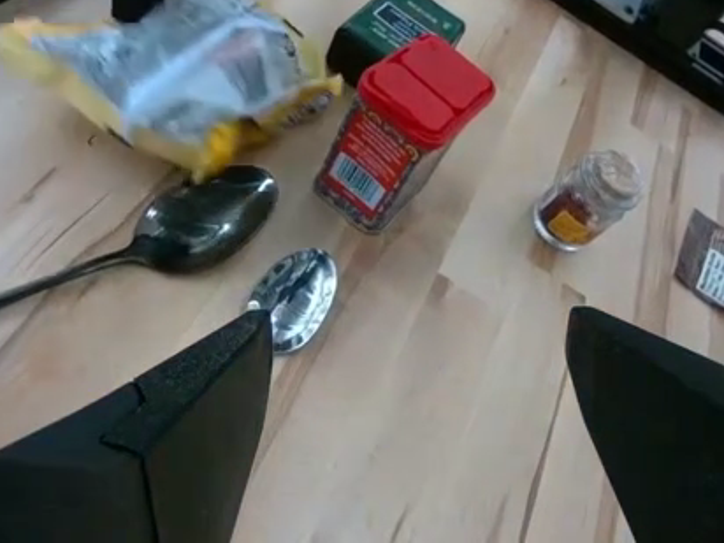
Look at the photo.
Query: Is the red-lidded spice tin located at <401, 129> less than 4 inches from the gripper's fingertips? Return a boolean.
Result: false
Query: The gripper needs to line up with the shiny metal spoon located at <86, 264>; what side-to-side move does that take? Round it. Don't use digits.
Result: left: five inches
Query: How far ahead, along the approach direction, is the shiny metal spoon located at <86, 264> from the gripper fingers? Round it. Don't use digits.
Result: five inches
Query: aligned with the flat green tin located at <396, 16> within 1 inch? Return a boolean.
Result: false
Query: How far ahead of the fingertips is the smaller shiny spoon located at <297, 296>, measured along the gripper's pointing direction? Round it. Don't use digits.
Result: six inches
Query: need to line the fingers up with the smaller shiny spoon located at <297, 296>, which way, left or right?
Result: left
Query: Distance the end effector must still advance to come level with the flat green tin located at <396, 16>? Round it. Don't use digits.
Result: twelve inches
